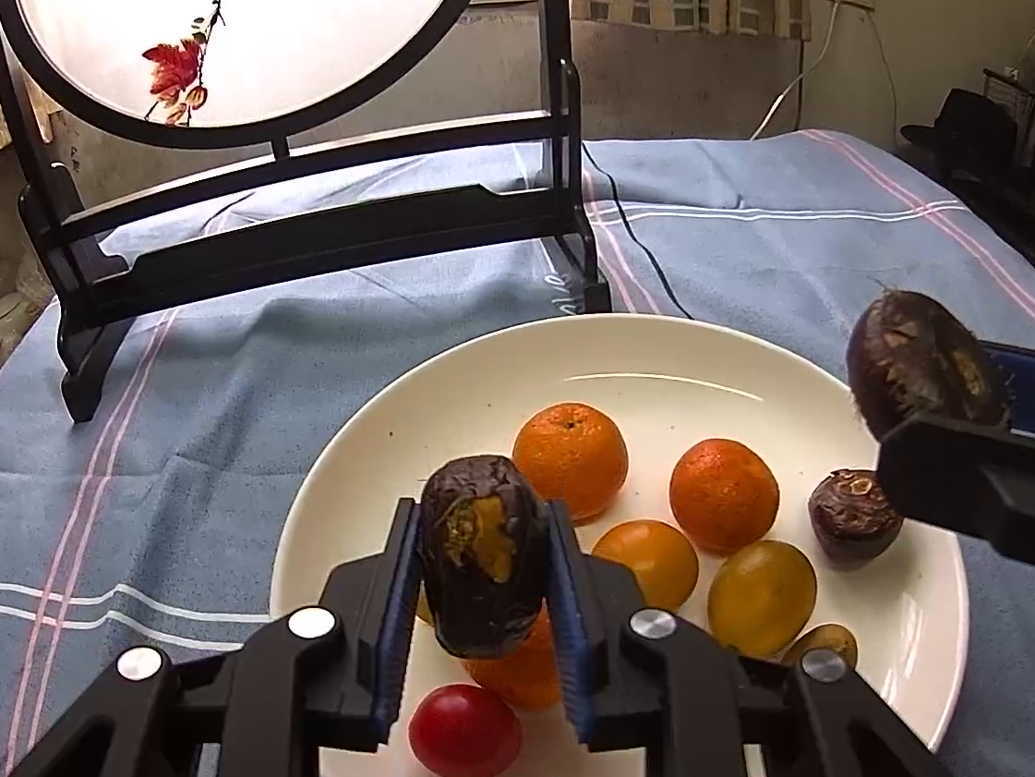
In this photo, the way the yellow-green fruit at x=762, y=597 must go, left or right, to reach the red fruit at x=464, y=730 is left.
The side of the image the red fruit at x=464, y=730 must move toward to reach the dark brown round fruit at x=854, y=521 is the right.
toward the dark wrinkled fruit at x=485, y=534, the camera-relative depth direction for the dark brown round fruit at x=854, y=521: closer
